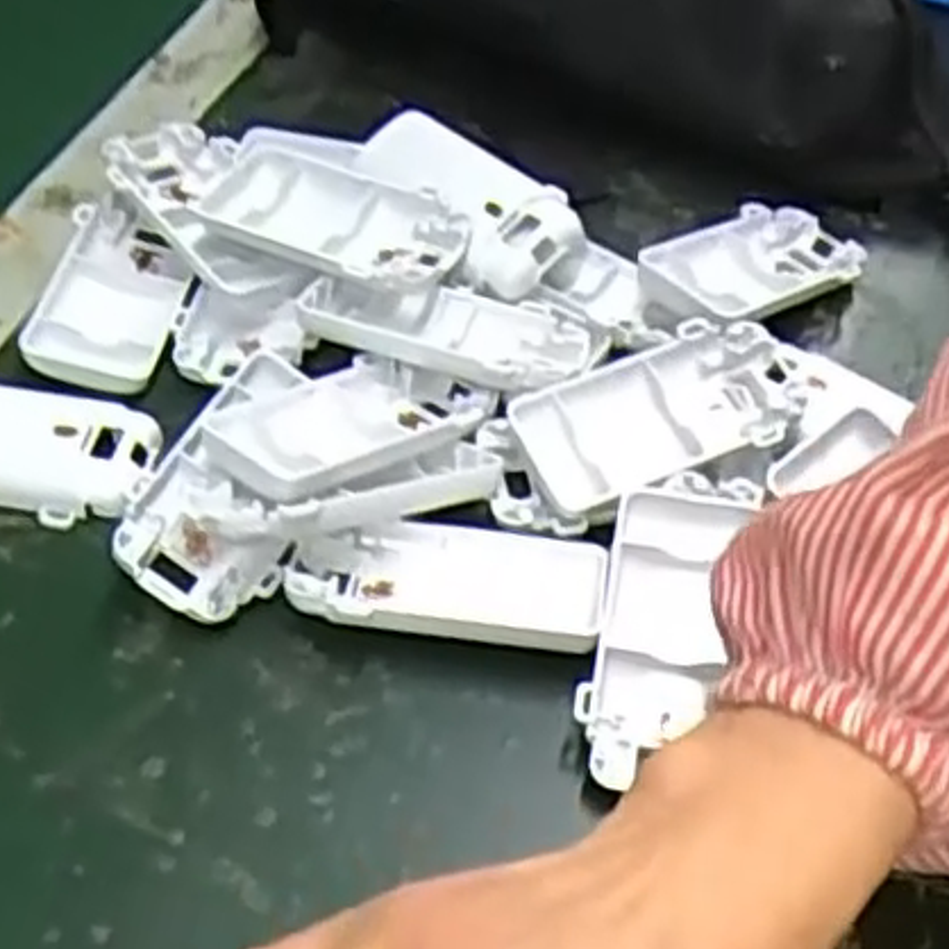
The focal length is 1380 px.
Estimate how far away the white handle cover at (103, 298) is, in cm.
48.8
